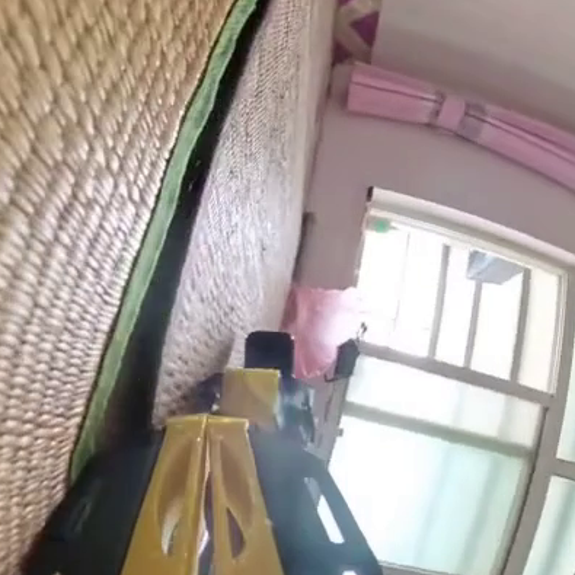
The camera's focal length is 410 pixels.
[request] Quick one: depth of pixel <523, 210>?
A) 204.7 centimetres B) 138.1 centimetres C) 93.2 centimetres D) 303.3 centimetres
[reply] A) 204.7 centimetres
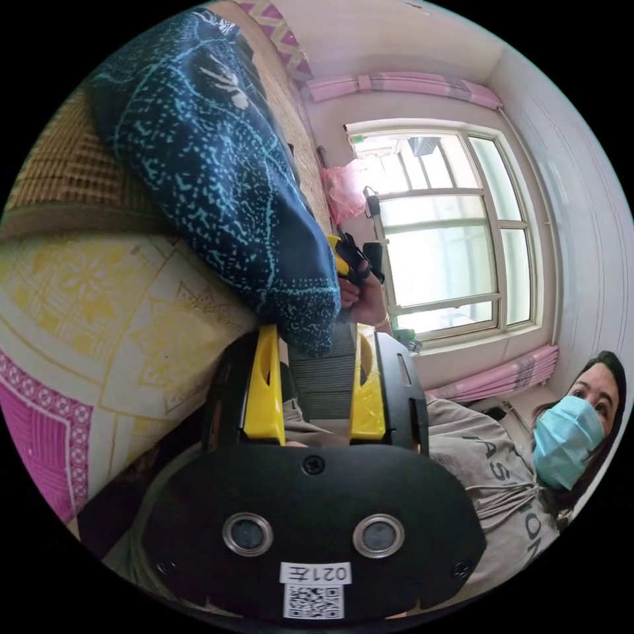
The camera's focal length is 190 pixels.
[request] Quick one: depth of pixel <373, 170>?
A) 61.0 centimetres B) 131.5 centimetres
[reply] B) 131.5 centimetres
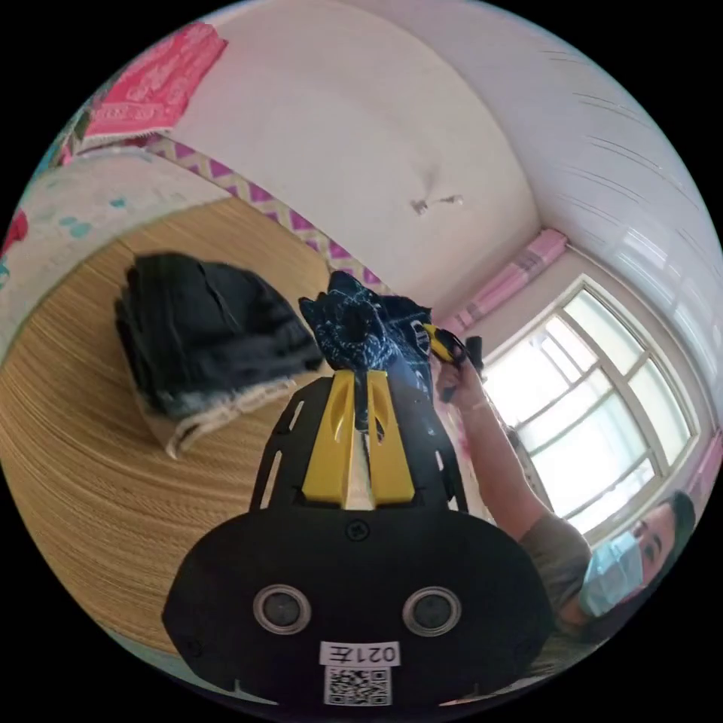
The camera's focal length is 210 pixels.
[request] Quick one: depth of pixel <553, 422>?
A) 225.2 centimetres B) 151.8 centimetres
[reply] B) 151.8 centimetres
